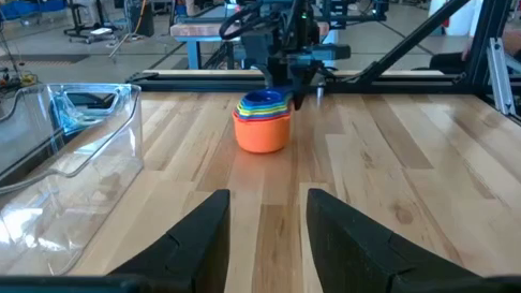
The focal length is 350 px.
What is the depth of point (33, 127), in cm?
51.3
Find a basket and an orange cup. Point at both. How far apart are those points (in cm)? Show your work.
Basket: pixel (6, 200), depth ≈ 26.4 cm
Orange cup: pixel (262, 136), depth ≈ 49.0 cm
Difference across the image ≈ 21.6 cm
Depth difference = 49.0 − 26.4 = 22.6 cm
Total distance = √(difference across the image² + depth difference²) = √(21.6² + 22.6²) = 31.3 cm
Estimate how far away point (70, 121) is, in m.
0.513
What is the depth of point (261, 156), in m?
0.501
